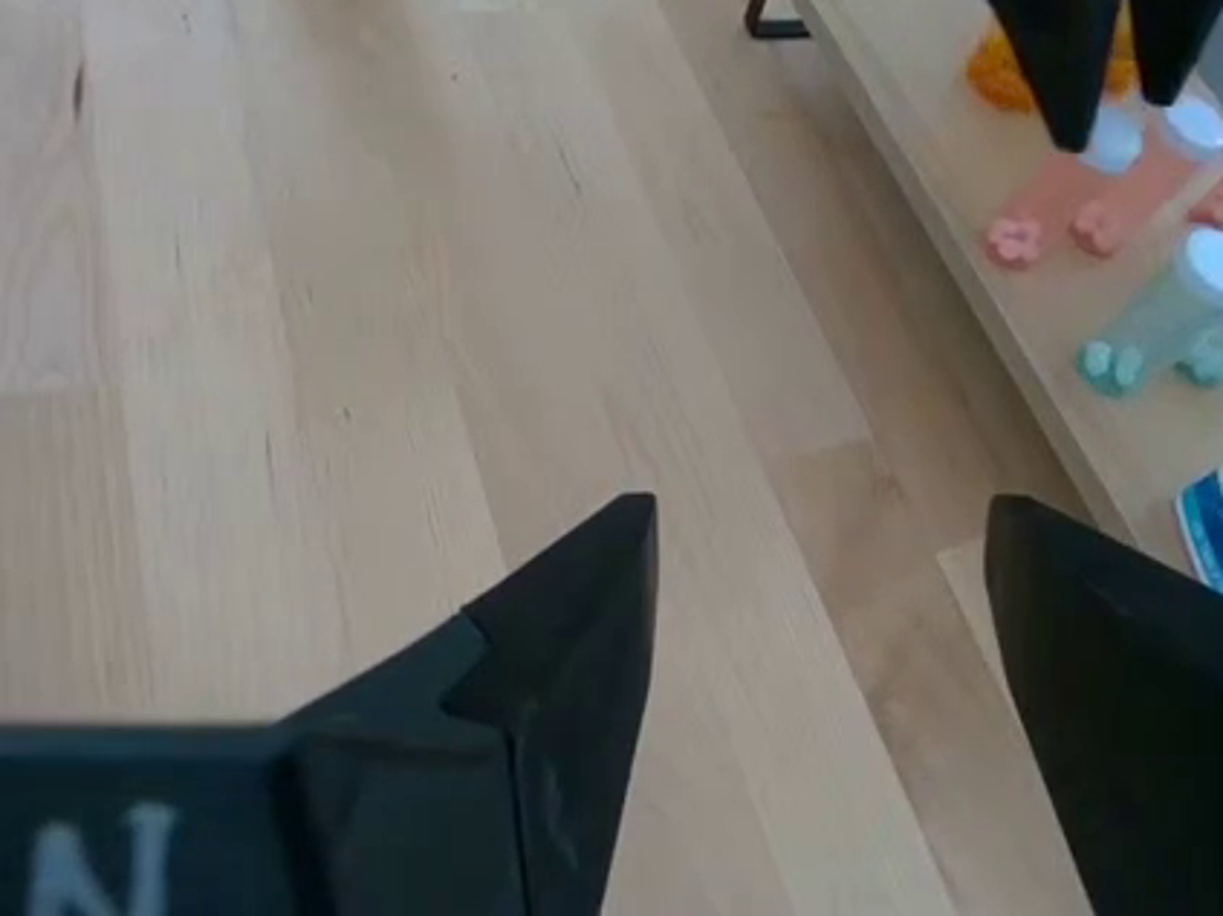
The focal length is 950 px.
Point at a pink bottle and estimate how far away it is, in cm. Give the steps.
Pixel: (1195, 131)
Edges: (1075, 242), (1213, 110)
Size in pixels = √((1213 − 1075)² + (242 − 110)²) = 191 px
Actual size ≈ 6.5 cm
Distance from the camera = focal length × actual size / size in pixels = 950 × 6.5 / 191 = 32.3 cm
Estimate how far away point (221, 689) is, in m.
0.244
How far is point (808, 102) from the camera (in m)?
0.440
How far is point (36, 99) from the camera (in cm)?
32.3
